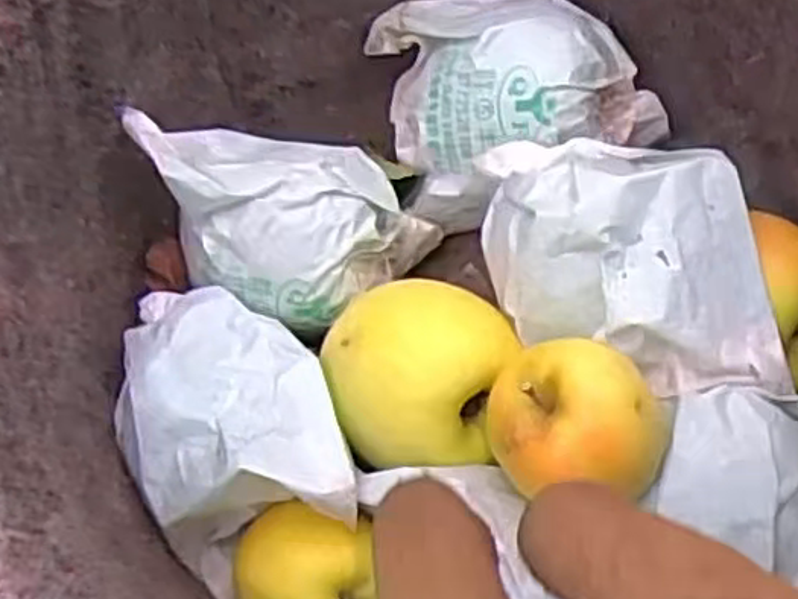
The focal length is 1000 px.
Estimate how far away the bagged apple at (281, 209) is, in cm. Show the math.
Edge pixels: (122, 112), (442, 237)
Real span: about 15.1 cm
Apparent span = sqrt((442 - 122)^2 + (237 - 112)^2) = 344 px
Distance = focal length * real span / apparent span = 1000 * 15.1 / 344 = 43.9 cm
